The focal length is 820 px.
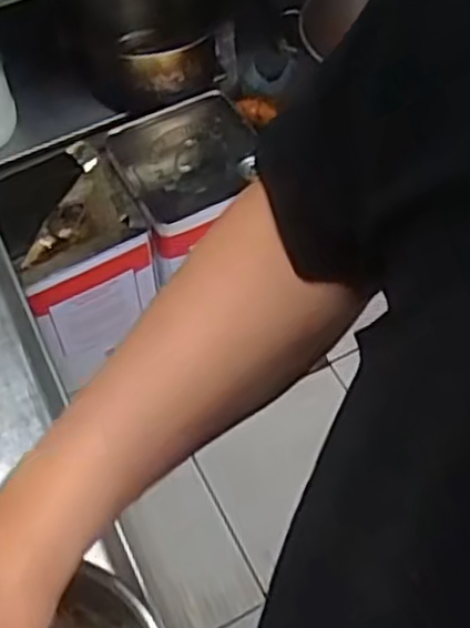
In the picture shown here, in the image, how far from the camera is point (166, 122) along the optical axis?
1.397 metres

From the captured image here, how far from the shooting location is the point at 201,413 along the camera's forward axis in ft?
1.324

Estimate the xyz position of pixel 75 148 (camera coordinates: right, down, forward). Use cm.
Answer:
(-27.1, -28.2, 137.2)

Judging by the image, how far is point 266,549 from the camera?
4.279 ft

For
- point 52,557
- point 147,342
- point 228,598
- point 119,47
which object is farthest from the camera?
point 119,47

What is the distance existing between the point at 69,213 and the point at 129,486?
959mm

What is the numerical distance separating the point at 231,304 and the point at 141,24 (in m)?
1.246

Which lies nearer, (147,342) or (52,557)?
(52,557)

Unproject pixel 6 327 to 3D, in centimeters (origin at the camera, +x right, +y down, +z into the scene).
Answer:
(-17.2, 0.9, 62.1)

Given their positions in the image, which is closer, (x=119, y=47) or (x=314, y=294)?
(x=314, y=294)

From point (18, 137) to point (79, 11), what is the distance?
0.854 feet

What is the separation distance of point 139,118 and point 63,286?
0.348 metres

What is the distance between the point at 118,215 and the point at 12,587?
99.4cm

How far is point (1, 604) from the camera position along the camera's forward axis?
0.322 metres

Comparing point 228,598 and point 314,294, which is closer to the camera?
point 314,294

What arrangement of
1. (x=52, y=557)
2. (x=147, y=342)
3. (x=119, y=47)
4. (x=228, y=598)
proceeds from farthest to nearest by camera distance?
(x=119, y=47), (x=228, y=598), (x=147, y=342), (x=52, y=557)

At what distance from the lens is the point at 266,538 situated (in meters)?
1.310

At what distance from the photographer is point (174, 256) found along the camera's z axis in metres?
1.320

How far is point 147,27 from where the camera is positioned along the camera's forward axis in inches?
60.10

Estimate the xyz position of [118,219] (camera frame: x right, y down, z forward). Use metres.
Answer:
(-0.184, -0.149, 1.281)

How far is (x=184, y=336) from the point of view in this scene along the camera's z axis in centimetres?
40.2

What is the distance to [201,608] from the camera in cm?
129.4

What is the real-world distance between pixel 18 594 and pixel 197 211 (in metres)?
0.995
